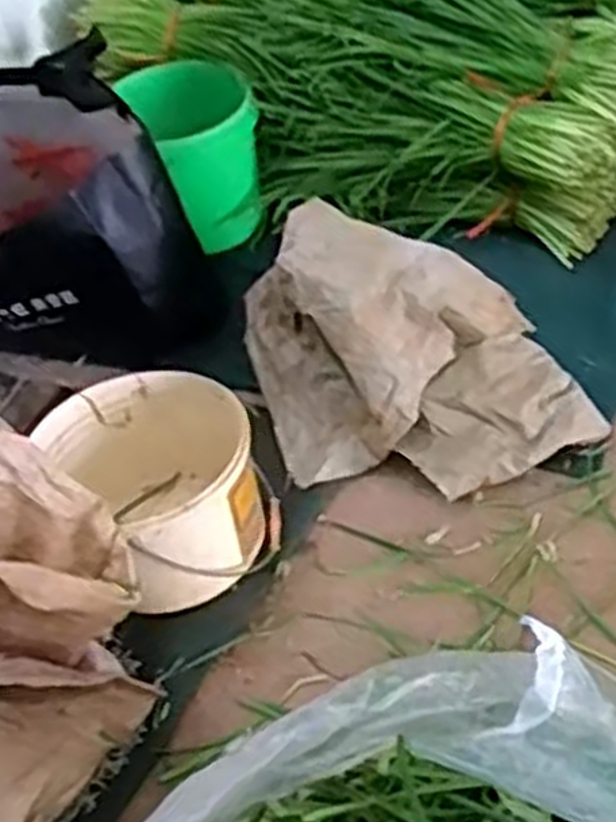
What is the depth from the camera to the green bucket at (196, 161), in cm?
133.6
